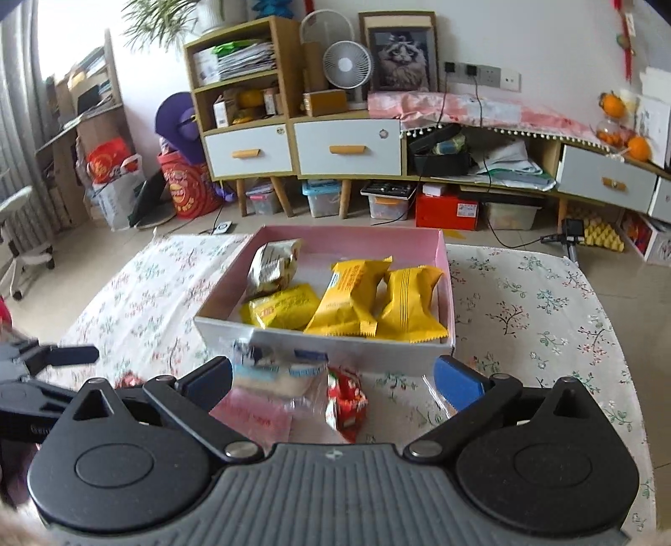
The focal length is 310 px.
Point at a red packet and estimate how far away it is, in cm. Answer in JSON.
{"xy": [346, 410], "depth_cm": 21.5}
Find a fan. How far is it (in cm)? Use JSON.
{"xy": [348, 63], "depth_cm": 87.2}
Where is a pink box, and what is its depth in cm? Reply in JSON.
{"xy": [413, 247], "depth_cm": 39.7}
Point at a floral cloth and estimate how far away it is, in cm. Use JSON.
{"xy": [532, 319], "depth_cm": 29.8}
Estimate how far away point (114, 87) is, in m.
1.204
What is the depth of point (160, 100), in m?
1.232
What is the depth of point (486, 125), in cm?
79.2
